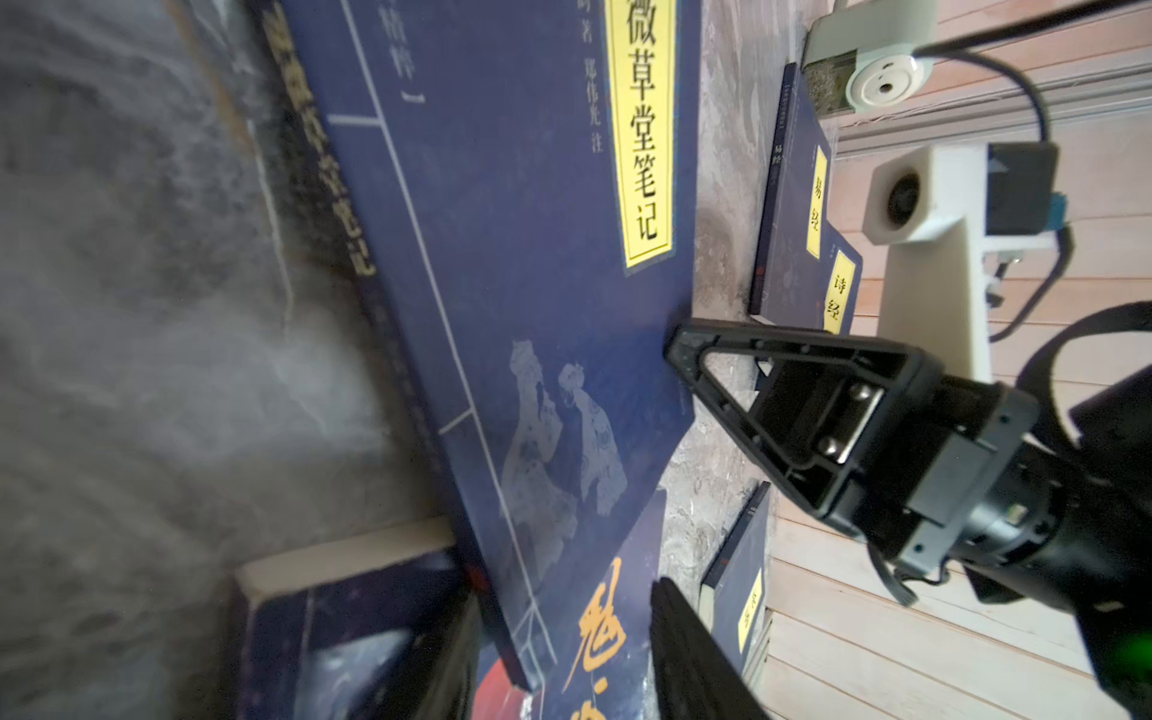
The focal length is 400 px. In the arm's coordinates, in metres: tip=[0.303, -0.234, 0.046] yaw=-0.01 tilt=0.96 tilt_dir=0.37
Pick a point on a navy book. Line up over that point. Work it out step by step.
Navy book: pixel (498, 128)
Spot straight below the gripper: (542, 583)
Gap right in the picture ~ -0.010 m
Gap up in the picture ~ 0.095 m
Picture right, in the arm's axes = (cos(yaw), sin(yaw)) = (cos(-0.01), sin(-0.01)) = (1.000, -0.010)
Picture up, in the arm's axes = (-sin(yaw), cos(yaw)) = (0.010, 1.000)
Move = gap right * picture right + gap up * picture up = -0.010 * (1.000, -0.010) + 0.095 * (0.010, 1.000) = (-0.009, 0.095) m
Target = tip + move = (0.303, -0.234) + (-0.009, 0.095) = (0.294, -0.139) m
Distance to move = sqrt((-0.009)**2 + 0.095**2) = 0.095 m
Lined up before the move (within 0.02 m)? 0.095 >= 0.02, so no
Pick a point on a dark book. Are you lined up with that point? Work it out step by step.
Dark book: pixel (333, 603)
Spot straight below the gripper: (542, 583)
Gap right in the picture ~ -0.043 m
Gap up in the picture ~ 0.017 m, ignoring height (the point only appears below the landing spot because of the viewpoint)
Picture right, in the arm's axes = (cos(yaw), sin(yaw)) = (cos(-0.01), sin(-0.01)) = (1.000, -0.010)
Picture up, in the arm's axes = (-sin(yaw), cos(yaw)) = (0.010, 1.000)
Move = gap right * picture right + gap up * picture up = -0.043 * (1.000, -0.010) + 0.017 * (0.010, 1.000) = (-0.043, 0.017) m
Target = tip + move = (0.303, -0.234) + (-0.043, 0.017) = (0.260, -0.217) m
Distance to move = sqrt((-0.043)**2 + 0.017**2) = 0.046 m
Lined up (within 0.02 m)? 0.046 >= 0.02, so no
